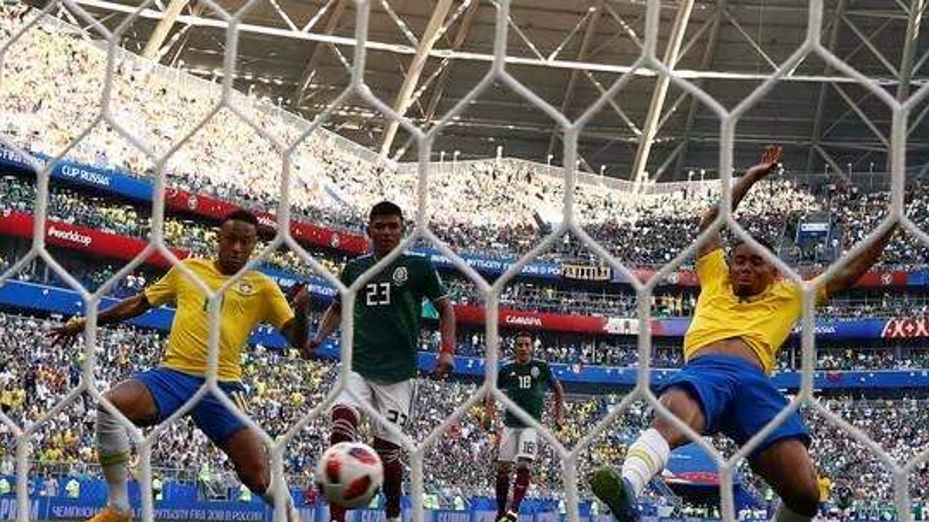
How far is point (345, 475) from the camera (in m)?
3.654
